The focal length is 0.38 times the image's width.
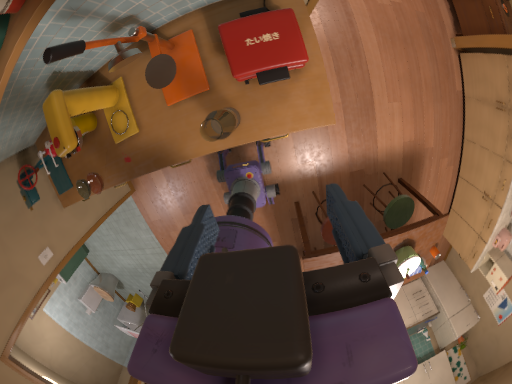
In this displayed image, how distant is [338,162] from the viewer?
154.4cm

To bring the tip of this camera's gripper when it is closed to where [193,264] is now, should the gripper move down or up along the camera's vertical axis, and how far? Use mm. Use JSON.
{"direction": "down", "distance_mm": 31}

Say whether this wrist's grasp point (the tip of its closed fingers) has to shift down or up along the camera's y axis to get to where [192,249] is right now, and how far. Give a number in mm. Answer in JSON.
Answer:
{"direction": "down", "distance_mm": 21}

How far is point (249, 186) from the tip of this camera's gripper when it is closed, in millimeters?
998

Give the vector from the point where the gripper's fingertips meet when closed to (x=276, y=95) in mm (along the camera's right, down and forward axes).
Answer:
(56, -329, 416)

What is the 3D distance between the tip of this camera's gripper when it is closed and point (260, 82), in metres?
0.44

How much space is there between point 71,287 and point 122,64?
408.1 centimetres

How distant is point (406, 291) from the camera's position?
2.12 metres

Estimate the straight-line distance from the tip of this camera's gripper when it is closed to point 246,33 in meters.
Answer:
0.50

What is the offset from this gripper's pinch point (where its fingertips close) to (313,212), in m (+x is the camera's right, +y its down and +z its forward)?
(0.543, 0.184, 1.639)

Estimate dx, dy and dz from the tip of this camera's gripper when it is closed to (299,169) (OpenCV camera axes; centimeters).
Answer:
(35.8, -20.5, 144.1)

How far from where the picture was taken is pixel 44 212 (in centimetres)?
73.5

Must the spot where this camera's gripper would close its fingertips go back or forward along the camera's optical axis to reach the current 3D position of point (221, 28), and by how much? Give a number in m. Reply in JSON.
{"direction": "forward", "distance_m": 0.231}

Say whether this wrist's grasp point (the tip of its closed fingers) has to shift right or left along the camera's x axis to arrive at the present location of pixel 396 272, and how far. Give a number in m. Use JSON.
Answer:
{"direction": "right", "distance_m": 0.050}

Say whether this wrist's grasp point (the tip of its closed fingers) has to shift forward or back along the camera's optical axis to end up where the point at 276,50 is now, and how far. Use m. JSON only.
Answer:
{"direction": "forward", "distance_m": 0.260}

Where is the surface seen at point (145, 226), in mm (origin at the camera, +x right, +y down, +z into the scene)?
(-1322, 413, 2023)

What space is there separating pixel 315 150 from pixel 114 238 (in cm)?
281.1

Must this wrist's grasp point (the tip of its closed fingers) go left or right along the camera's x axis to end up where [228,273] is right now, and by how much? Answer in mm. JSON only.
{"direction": "left", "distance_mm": 18}

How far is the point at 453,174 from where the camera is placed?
146.4 centimetres

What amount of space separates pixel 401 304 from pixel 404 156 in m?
2.26
